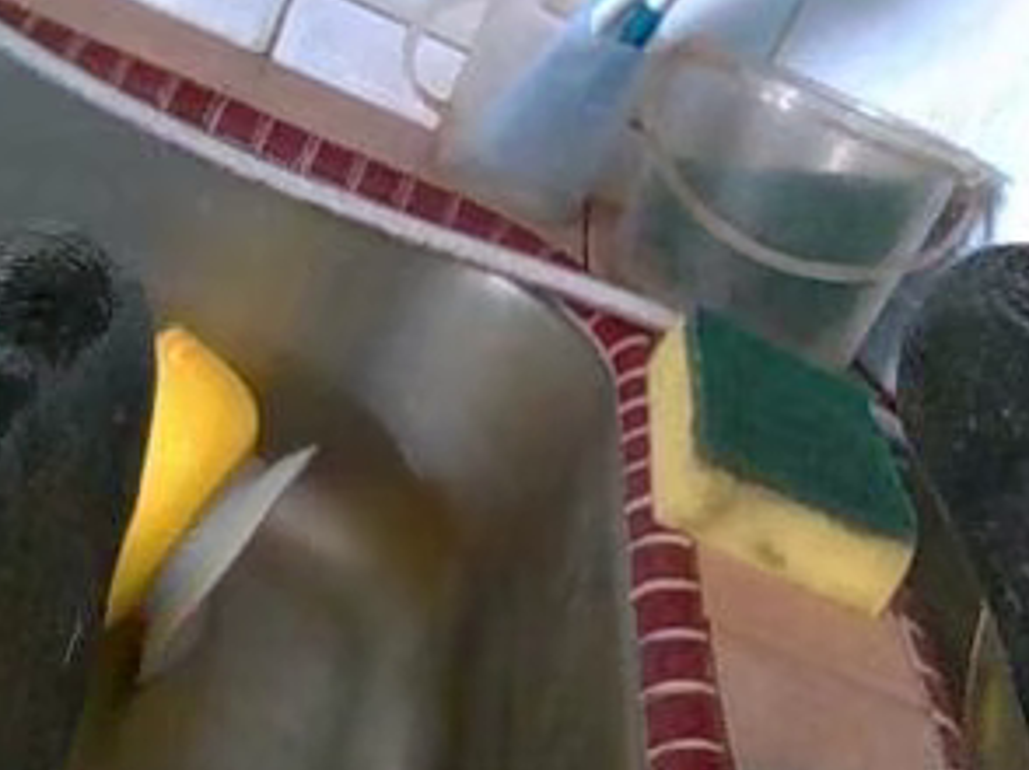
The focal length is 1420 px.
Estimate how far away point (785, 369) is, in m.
0.444
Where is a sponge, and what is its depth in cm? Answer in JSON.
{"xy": [775, 467], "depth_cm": 38.5}
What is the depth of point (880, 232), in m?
0.483
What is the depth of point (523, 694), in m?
0.410
